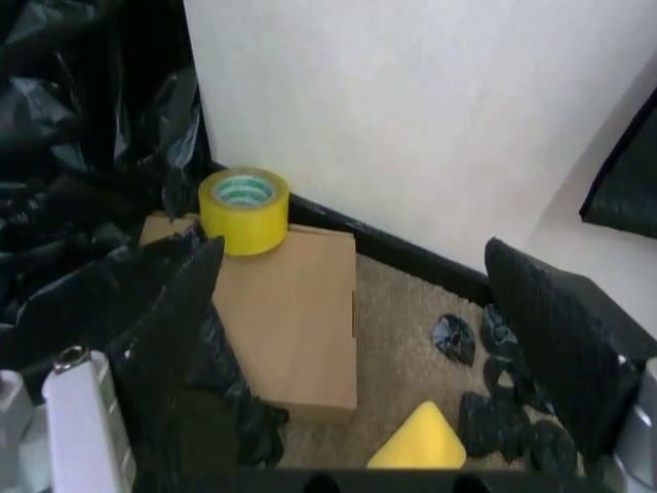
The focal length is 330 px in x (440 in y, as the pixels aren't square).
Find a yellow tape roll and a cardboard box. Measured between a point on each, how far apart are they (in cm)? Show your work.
Yellow tape roll: at (242, 200), depth ≈ 45.5 cm
Cardboard box: at (283, 300), depth ≈ 43.0 cm
Gap across the image ≈ 11.5 cm
Depth gap = 45.5 − 43.0 = 2.5 cm
Straight-line distance = √(gap across the image² + depth gap²) = √(11.5² + 2.5²) = 11.8 cm
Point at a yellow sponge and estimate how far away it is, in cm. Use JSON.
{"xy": [425, 444], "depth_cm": 40.1}
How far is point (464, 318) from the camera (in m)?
0.509
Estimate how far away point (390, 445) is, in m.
0.401
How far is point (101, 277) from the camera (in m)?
0.389
